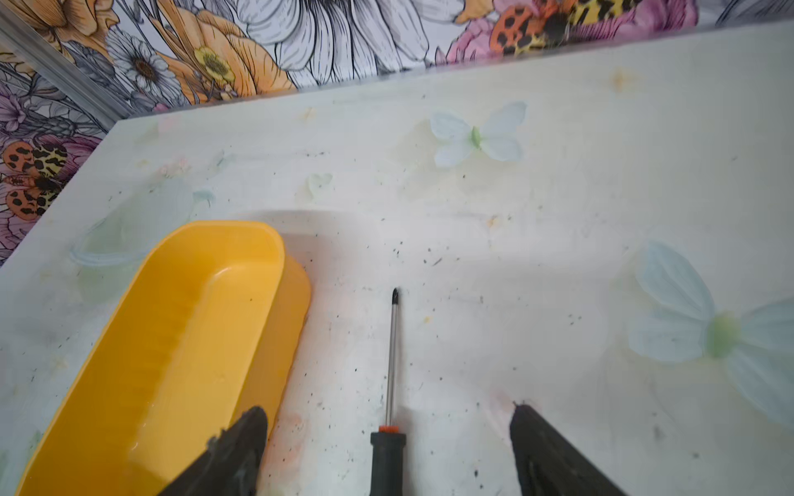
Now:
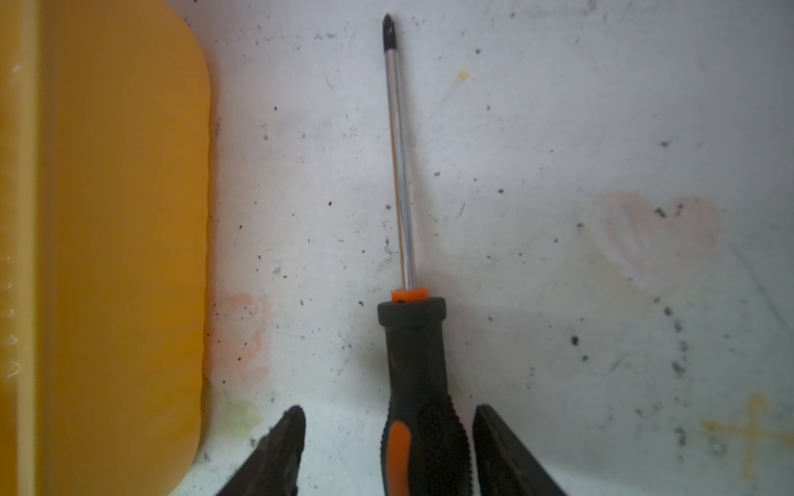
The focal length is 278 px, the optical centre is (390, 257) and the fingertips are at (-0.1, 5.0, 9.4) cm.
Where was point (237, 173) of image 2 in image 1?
[310, 344]
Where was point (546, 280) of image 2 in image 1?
[461, 433]
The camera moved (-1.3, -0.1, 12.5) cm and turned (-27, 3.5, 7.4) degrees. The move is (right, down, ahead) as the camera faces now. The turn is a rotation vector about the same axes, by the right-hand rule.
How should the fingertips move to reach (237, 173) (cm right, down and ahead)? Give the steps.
Match in image 1: (310, 344)
Lens distortion: small
Without the rotation = (310, 344) rotated by (27, -3.5, -7.4) degrees = (298, 221)
Disparity in x = 298 − 237 = 61 px
Pixels from centre = 298 − 390 = -92 px
Depth = (focal length × move right − pixels from centre × move ahead) / disparity = (278 × (-1.3) − (-92) × 12.5) / 61 = (-361.4 − (-1150)) / 61 = 788.6 / 61 = 12.9 cm
Right of the camera ≈ -7.1 cm
Down from the camera ≈ -3.7 cm
Offset = (right, down, depth) − fingertips = (-7.1, -3.7, 12.9) − (-0.1, 5.0, 9.4) = (-7.0, -8.7, 3.5) cm
Between the fingers? no
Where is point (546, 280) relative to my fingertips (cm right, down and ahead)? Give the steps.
Match in image 1: (461, 433)
Lens distortion: small
Without the rotation = (461, 433) rotated by (27, -3.5, -7.4) degrees = (445, 275)
Disparity in x = 445 − 546 = -101 px
Pixels from centre = 445 − 390 = 55 px
Depth = (focal length × move right − pixels from centre × move ahead) / disparity = (278 × (-1.3) − 55 × 12.5) / (-101) = (-361.4 − 687.5) / (-101) = -1048.9 / (-101) = 10.4 cm
Right of the camera = (x − centre x) × depth / focal length = (546 − 390) × 10.4 / 278 = 5.8 cm
Down from the camera = (y − centre y) × depth / focal length = (280 − 257) × 10.4 / 278 = 0.9 cm
Offset = (right, down, depth) − fingertips = (5.8, 0.9, 10.4) − (-0.1, 5.0, 9.4) = (5.9, -4.1, 1.0) cm
Between the fingers? no
